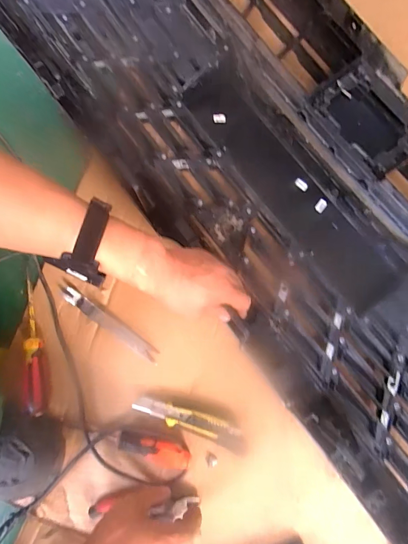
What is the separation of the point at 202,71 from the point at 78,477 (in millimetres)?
639

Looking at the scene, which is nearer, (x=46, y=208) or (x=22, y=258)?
(x=46, y=208)

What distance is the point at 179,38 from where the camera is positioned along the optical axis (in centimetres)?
51.8

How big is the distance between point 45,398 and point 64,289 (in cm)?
16.0

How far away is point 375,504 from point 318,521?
0.311 ft

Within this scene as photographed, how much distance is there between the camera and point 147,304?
1.670 feet

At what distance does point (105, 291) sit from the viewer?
0.51 metres

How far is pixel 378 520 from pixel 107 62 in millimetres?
772

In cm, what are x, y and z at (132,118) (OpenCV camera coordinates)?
(-11.8, -25.4, 53.7)

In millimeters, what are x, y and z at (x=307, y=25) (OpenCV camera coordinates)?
(172, -410, 541)

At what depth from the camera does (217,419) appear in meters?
0.47

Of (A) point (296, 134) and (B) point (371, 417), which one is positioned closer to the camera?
(B) point (371, 417)

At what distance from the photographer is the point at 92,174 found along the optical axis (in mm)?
508

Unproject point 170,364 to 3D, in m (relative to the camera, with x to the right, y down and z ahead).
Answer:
(-0.051, 0.141, 0.498)

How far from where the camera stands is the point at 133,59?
53.5cm

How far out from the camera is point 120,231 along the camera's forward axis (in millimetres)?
329

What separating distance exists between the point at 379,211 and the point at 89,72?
52.5 centimetres

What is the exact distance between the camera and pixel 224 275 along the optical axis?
14.77 inches

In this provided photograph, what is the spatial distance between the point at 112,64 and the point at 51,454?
0.60 metres

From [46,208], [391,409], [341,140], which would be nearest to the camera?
[46,208]

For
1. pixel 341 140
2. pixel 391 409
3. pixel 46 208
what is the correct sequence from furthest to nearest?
pixel 341 140 > pixel 391 409 > pixel 46 208

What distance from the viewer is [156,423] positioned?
0.47 metres
